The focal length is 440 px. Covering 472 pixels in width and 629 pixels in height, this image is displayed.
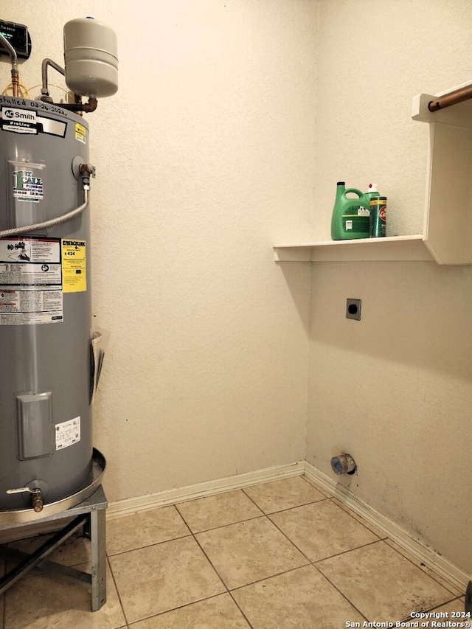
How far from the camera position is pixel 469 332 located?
1501 millimetres

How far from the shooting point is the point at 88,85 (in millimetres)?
1328

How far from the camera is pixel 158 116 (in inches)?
73.8

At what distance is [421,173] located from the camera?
1.66 meters

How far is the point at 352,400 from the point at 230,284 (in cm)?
80

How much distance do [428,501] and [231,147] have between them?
172 centimetres

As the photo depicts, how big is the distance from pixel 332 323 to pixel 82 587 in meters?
1.52

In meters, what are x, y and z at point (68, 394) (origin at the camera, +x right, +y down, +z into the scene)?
(-0.52, 0.25, 1.34)

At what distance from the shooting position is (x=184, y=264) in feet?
6.57

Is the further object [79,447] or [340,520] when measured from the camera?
[340,520]

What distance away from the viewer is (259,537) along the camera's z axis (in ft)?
6.01

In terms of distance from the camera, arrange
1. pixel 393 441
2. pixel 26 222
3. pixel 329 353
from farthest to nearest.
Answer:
pixel 329 353 > pixel 393 441 > pixel 26 222

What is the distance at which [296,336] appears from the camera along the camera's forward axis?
233 centimetres

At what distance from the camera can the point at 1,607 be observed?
144 cm

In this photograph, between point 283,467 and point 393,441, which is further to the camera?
point 283,467

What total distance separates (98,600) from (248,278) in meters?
1.43

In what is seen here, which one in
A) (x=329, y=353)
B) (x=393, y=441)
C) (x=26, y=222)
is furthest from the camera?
(x=329, y=353)

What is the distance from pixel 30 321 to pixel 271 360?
1.30 metres

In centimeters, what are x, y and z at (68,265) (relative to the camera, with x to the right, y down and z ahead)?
(-50, -15, 131)

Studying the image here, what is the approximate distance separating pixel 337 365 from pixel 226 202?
0.96 m

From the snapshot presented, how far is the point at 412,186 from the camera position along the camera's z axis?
1.70m

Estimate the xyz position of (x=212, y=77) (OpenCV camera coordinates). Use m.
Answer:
(-0.11, -1.07, 1.96)

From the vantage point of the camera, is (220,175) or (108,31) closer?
(108,31)
